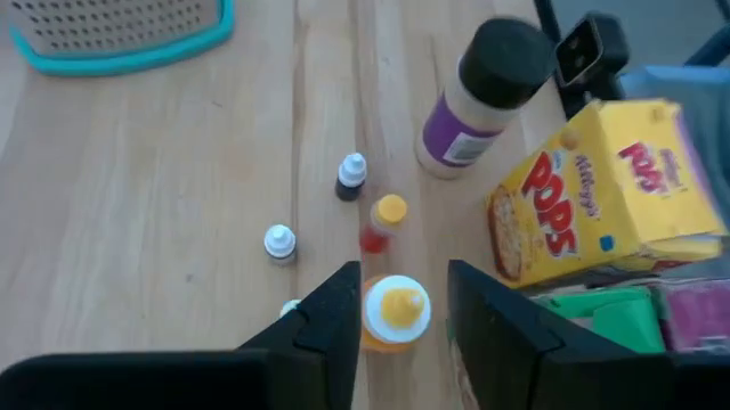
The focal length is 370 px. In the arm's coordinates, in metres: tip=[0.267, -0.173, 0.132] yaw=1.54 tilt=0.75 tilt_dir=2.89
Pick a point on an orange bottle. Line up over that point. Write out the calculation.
Orange bottle: at (395, 314)
Where the gripper would land: (372, 295)
Gap right in the image ≈ 0.007 m
Gap up in the image ≈ -0.008 m
Image right, in the arm's axes = (cos(yaw), sin(yaw)) = (cos(1.54), sin(1.54)) = (0.031, 1.000)
Image up, in the arm's axes = (-sin(yaw), cos(yaw)) = (-1.000, 0.031)
Move = gap right × image right + gap up × image up = 0.007 × (0.031, 1.000) + (-0.008) × (-1.000, 0.031) = (0.008, 0.007) m
Target = tip + move = (0.267, -0.173) + (0.008, 0.007) = (0.275, -0.166) m
Distance to move = √(0.008² + 0.007²) = 0.011 m
Lined up before moving (within 0.02 m)? 0.011 < 0.02, so yes
